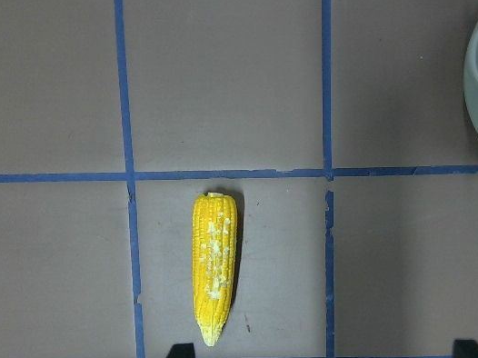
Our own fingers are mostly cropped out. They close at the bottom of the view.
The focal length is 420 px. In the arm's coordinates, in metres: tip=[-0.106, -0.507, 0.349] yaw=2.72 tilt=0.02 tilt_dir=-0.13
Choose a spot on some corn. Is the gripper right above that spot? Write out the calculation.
Corn: at (215, 208)
Where the gripper would land: (303, 215)
Gap right in the image: about -0.100 m
Gap up in the image: about 0.014 m
Image right, in the arm's axes = (cos(yaw), sin(yaw)) = (cos(2.72), sin(2.72)) = (-0.912, 0.409)
Image up, in the arm's axes = (-sin(yaw), cos(yaw)) = (-0.409, -0.912)
Move = gap right * image right + gap up * image up = -0.100 * (-0.912, 0.409) + 0.014 * (-0.409, -0.912) = (0.085, -0.054) m
Target = tip + move = (-0.106, -0.507) + (0.085, -0.054) = (-0.021, -0.561) m
Length of the move = sqrt(0.085^2 + (-0.054)^2) = 0.101 m
Lined up (within 0.02 m)? 0.101 >= 0.02, so no
